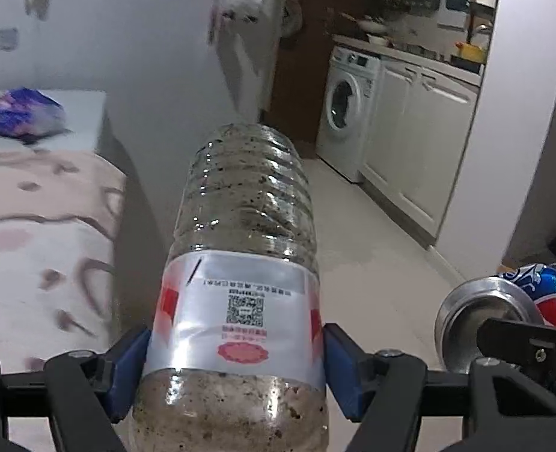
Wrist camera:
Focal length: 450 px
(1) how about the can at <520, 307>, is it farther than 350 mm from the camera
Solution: No
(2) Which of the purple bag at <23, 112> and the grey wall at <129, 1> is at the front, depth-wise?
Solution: The purple bag, I think.
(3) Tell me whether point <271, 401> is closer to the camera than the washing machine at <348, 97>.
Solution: Yes
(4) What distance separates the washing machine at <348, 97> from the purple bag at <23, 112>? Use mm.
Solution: About 2495 mm, straight-line.
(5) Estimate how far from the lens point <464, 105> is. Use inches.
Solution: That's 74.4 in.
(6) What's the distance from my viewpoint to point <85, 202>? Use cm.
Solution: 46.3 cm, roughly.
